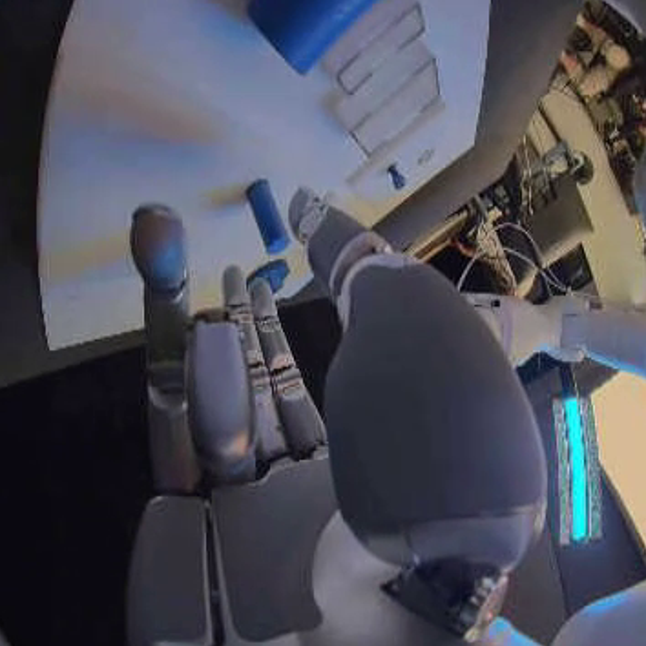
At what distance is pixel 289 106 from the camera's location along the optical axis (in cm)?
12.0

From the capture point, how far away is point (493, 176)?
501 mm

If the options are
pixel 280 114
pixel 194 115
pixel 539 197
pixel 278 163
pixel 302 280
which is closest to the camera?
pixel 194 115

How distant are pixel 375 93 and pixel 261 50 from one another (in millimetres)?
72

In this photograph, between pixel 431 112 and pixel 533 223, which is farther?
pixel 533 223

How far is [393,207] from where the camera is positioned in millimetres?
353

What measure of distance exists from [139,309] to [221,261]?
0.306 feet

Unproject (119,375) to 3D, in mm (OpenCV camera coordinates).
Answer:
(-271, 57, 260)

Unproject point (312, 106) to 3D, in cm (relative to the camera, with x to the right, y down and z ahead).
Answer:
(-0.7, -10.7, 12.8)

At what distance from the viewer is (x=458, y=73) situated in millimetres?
143

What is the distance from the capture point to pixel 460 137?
0.24 meters

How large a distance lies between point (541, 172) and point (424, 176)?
4.786 ft

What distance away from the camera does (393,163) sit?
221 mm

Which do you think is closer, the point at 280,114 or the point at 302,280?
the point at 280,114

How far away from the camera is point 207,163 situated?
0.409 ft

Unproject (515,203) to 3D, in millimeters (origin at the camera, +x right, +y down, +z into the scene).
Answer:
(610, -303, 594)

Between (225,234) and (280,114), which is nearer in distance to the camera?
(280,114)

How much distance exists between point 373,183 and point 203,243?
180 mm

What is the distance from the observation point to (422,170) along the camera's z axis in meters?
0.28

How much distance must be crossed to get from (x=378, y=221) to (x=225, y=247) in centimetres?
26.0

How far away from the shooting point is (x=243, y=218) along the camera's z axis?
0.19 metres

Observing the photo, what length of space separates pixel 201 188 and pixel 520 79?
352 mm

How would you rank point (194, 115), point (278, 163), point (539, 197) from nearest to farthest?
point (194, 115) → point (278, 163) → point (539, 197)
